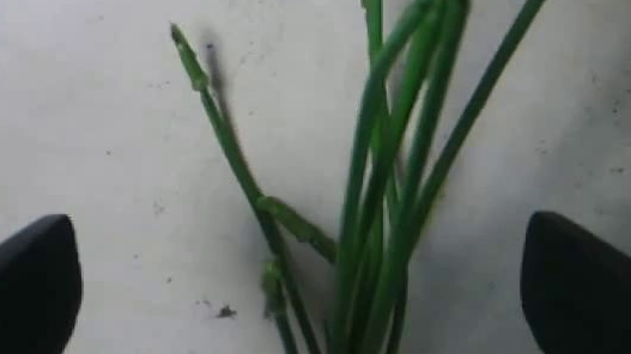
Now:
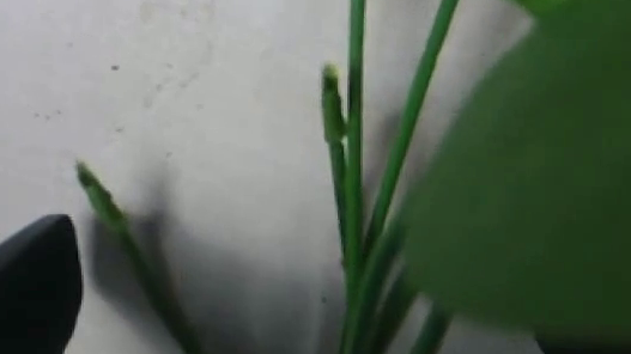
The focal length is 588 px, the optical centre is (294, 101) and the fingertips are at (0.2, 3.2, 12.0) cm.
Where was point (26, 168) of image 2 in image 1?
[143, 127]
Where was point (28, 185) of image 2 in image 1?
[144, 141]
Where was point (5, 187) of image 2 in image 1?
[127, 143]
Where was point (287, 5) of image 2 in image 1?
out of view
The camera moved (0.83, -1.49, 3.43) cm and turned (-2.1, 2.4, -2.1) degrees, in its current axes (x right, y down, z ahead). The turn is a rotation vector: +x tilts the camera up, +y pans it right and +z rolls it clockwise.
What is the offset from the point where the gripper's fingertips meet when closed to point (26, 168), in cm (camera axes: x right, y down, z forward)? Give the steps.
In image 1: (143, 127)
Lens distortion: small
Corrected for the turn = (143, 127) rotated by (2.1, -2.4, 2.1) degrees = (116, 100)
Shift in x = 116 - 26 = 90 px
Pixels from centre = 116 - 294 = -178 px
Depth = (focal length × move right - pixels from centre × move ahead) / shift = (588 × 0.83 - (-178) × 3.43) / 90 = (488.04 - (-610.54)) / 90 = 1098.58 / 90 = 12.2 cm
Right of the camera = (x - centre x) × depth / focal length = (26 - 294) × 12.2 / 588 = -5.6 cm
Down from the camera = (y - centre y) × depth / focal length = (168 - 101) × 12.2 / 588 = 1.4 cm
Offset = (right, down, depth) - fingertips = (-5.6, 1.4, 12.2) - (0.2, 3.2, 12.0) = (-5.8, -1.8, 0.2) cm
Between the fingers? no
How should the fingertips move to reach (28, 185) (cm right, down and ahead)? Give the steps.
In image 1: (144, 141)
Lens distortion: small
Corrected for the turn = (144, 141) rotated by (2.1, -2.4, 2.1) degrees = (117, 114)
Shift in x = 117 - 28 = 89 px
Pixels from centre = 117 - 294 = -177 px
Depth = (focal length × move right - pixels from centre × move ahead) / shift = (588 × 0.83 - (-177) × 3.43) / 89 = (488.04 - (-607.11)) / 89 = 1095.15 / 89 = 12.3 cm
Right of the camera = (x - centre x) × depth / focal length = (28 - 294) × 12.3 / 588 = -5.6 cm
Down from the camera = (y - centre y) × depth / focal length = (185 - 101) × 12.3 / 588 = 1.8 cm
Offset = (right, down, depth) - fingertips = (-5.6, 1.8, 12.3) - (0.2, 3.2, 12.0) = (-5.8, -1.4, 0.3) cm
Between the fingers? no
